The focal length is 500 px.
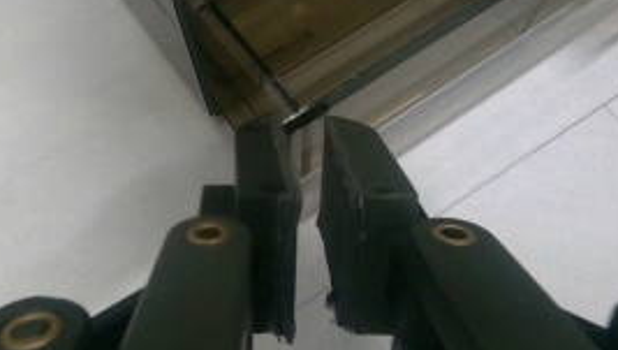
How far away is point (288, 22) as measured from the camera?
14.1 cm

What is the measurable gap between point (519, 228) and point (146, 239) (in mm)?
89

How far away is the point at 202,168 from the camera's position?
127 millimetres

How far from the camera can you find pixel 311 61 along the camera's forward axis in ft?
0.442

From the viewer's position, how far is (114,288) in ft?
0.370

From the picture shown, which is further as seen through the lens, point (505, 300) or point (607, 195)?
point (607, 195)

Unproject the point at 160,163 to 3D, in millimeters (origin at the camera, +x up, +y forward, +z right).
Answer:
(3, 127, -38)

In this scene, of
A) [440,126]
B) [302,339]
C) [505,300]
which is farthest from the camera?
[440,126]

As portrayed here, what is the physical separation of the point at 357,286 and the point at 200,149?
65 mm

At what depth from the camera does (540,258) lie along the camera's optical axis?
4.74 inches

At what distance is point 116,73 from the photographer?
0.138 metres

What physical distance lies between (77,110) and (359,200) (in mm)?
91

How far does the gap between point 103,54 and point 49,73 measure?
16 millimetres

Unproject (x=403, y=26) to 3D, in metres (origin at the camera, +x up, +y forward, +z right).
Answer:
(0.040, 0.141, 0.025)

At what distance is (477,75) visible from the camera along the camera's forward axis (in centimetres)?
13.8

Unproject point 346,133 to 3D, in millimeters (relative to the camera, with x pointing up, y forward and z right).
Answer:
(8, 97, 7)

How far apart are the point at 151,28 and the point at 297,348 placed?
90mm

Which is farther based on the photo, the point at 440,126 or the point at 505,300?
the point at 440,126

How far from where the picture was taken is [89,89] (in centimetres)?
13.5

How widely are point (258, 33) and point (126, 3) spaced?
42mm

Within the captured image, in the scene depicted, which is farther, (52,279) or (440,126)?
(440,126)

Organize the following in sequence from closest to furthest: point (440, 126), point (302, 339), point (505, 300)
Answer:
point (505, 300)
point (302, 339)
point (440, 126)

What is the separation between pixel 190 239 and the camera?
0.235 feet
